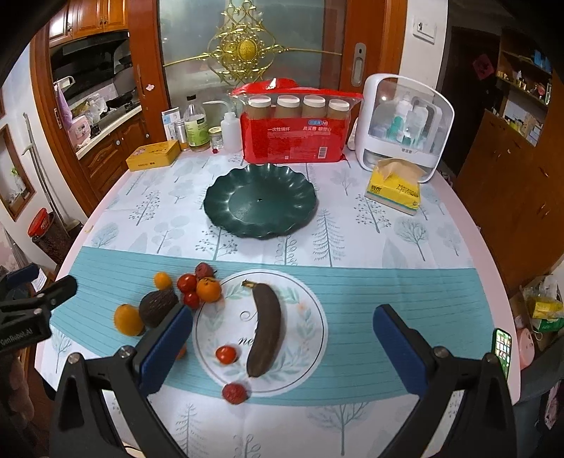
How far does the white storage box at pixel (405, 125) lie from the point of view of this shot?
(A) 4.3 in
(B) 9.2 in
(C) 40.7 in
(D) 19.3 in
(D) 19.3 in

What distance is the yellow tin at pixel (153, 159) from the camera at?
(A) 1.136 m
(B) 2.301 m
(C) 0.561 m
(C) 0.561 m

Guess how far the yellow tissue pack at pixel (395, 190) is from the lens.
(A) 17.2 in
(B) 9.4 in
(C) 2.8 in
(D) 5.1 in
(A) 17.2 in

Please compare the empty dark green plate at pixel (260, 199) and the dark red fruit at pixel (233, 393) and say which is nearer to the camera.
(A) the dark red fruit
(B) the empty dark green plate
(A) the dark red fruit

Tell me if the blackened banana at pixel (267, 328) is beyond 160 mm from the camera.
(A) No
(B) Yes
(B) Yes

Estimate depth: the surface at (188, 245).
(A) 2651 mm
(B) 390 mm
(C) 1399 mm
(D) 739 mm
(B) 390 mm

